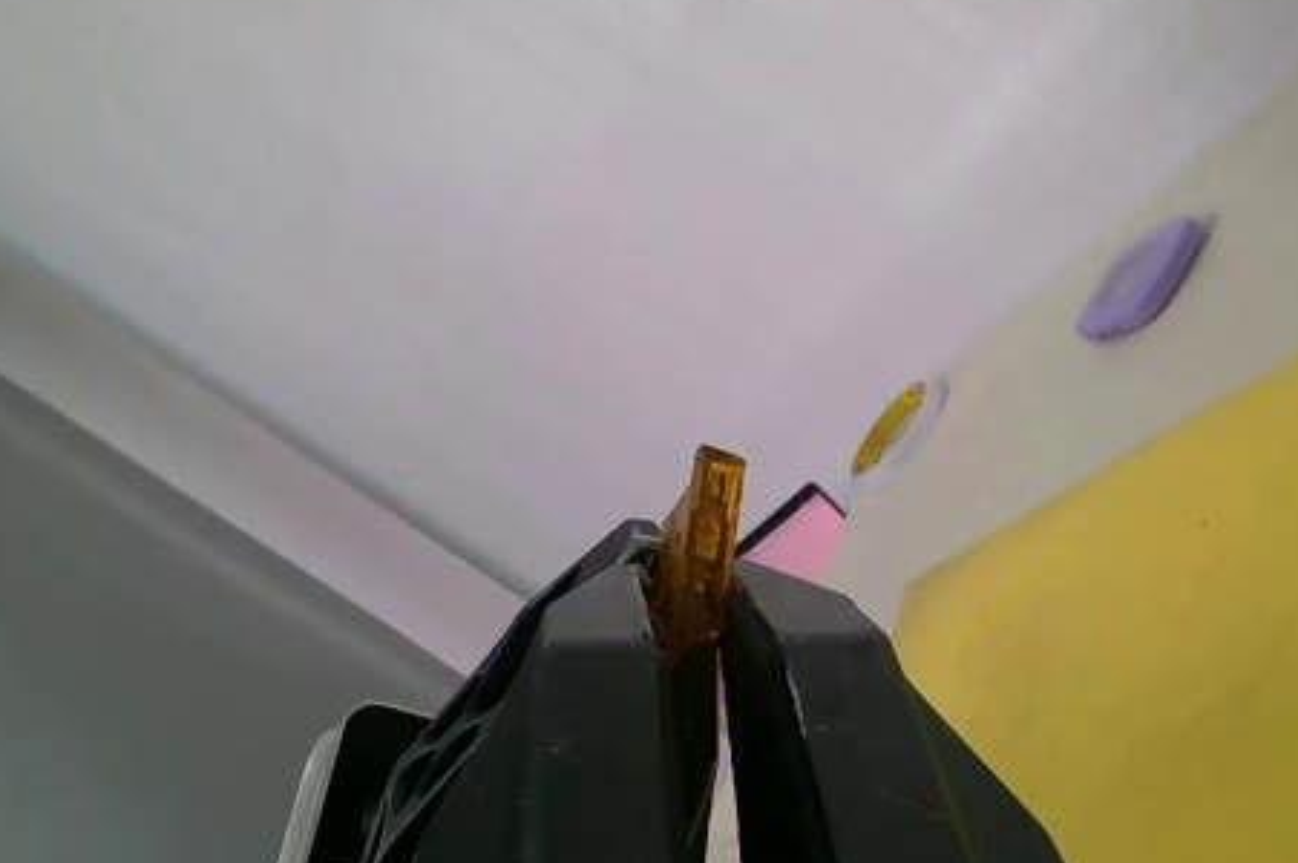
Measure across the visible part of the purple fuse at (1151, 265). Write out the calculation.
Actual size ≈ 7.0 cm
Endpoints: (1101, 342), (1184, 217)
Size in pixels = sqrt((1184 - 1101)^2 + (342 - 217)^2) = 150 px
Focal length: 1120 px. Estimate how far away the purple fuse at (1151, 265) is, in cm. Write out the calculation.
Depth = focal length * actual size / size in pixels = 1120 * 7.0 / 150 = 52.3 cm
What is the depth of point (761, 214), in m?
0.816
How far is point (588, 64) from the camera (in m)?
0.787
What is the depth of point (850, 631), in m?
0.079
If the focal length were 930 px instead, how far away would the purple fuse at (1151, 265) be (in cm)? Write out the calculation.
Depth = focal length * actual size / size in pixels = 930 * 7.0 / 150 = 43.4 cm
